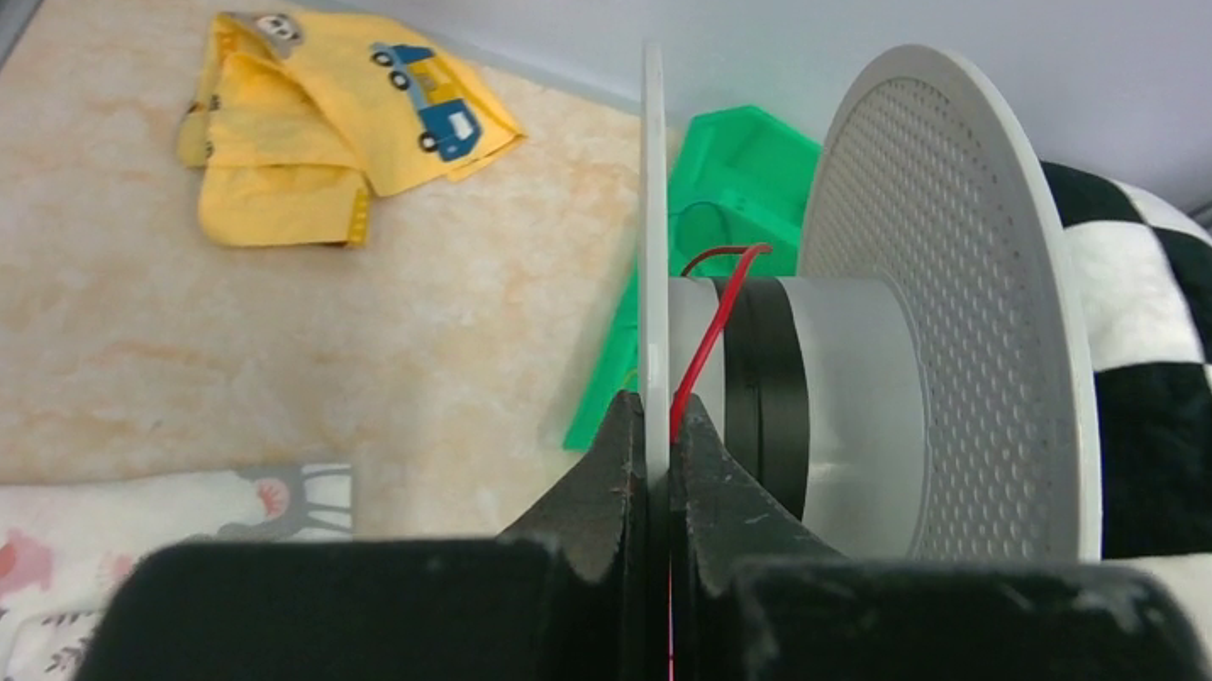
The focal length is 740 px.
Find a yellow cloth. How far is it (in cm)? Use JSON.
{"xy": [338, 114], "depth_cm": 54.7}
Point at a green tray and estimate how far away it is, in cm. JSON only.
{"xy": [743, 171], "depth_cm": 73.3}
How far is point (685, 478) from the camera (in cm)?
9.9
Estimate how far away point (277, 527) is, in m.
0.44
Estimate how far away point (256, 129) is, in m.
0.52
